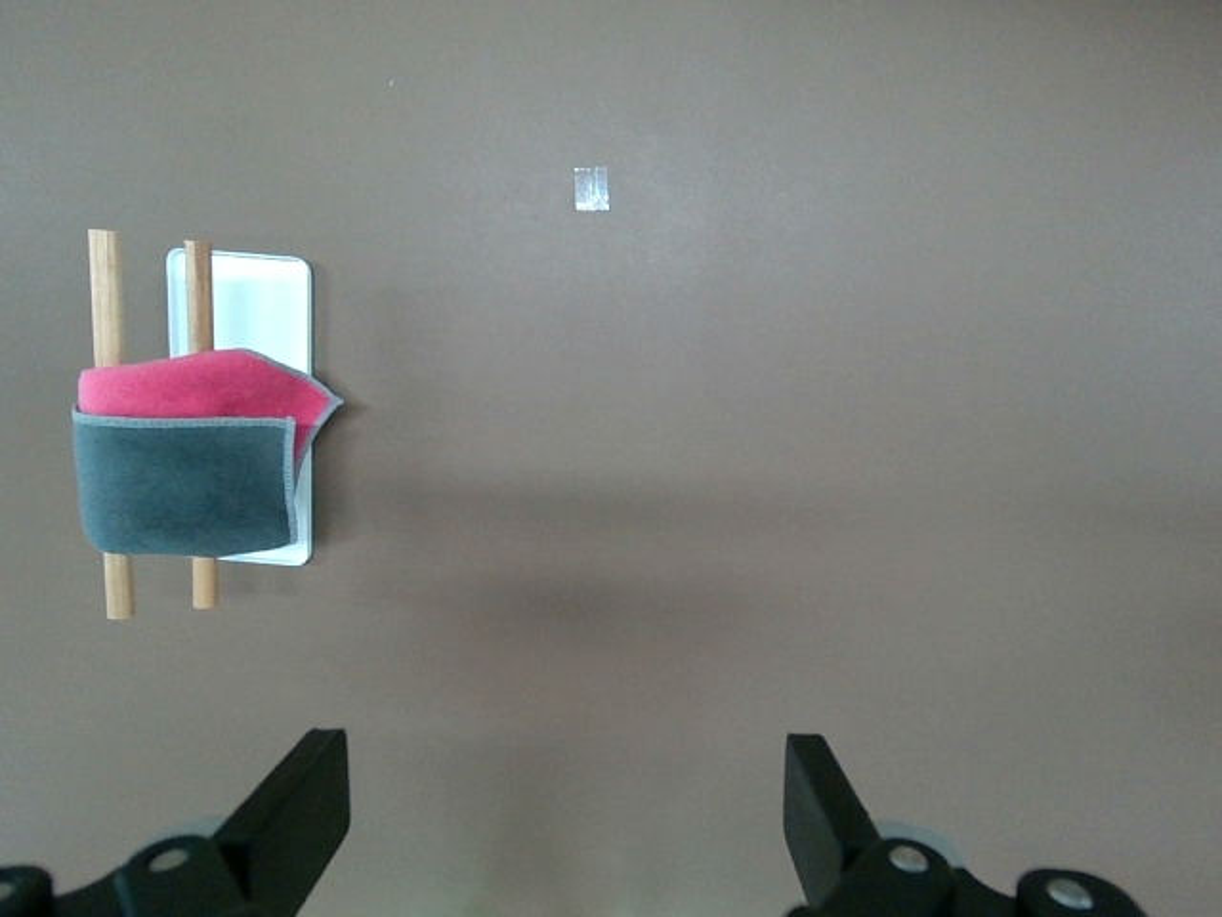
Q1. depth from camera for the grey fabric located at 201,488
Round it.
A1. 47 centimeters.

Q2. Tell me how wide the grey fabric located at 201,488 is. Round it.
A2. 9 centimeters.

